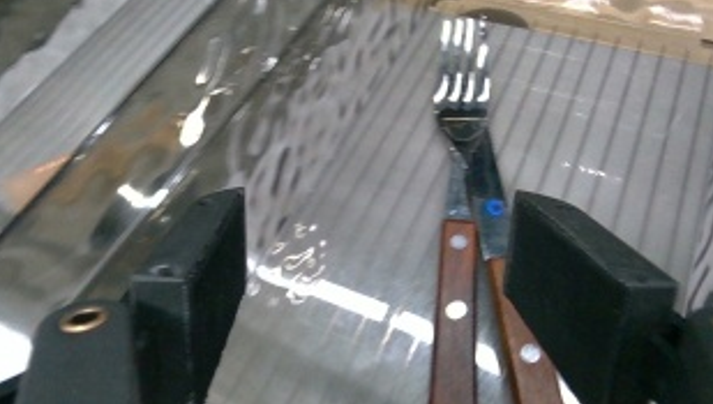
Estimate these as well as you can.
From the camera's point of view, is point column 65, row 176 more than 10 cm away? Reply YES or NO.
YES
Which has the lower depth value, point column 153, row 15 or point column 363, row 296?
point column 363, row 296
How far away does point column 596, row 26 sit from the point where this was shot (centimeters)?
25.7 cm.
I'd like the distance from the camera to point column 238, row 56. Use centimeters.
That's 20.5 cm.
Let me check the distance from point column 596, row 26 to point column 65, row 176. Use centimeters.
~25.0 cm
